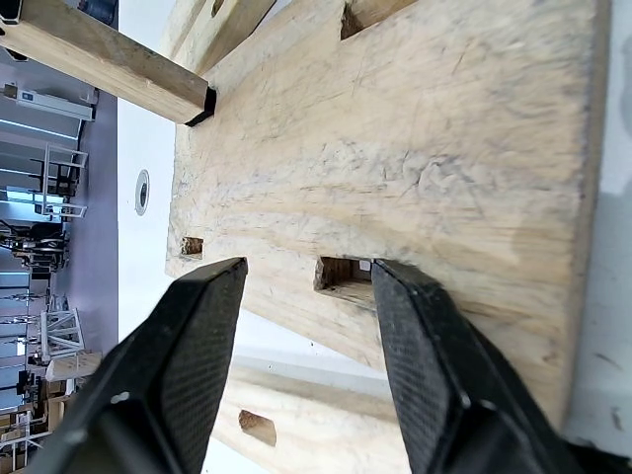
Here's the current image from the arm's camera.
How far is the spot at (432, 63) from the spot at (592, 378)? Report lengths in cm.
9.1 centimeters

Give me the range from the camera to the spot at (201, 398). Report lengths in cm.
6.6 centimeters

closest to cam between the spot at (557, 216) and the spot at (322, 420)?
The spot at (557, 216)

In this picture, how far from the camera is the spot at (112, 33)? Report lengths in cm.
15.9 centimeters

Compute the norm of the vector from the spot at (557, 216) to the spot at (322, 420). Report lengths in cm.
9.6 centimeters

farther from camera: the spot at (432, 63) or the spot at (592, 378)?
The spot at (432, 63)

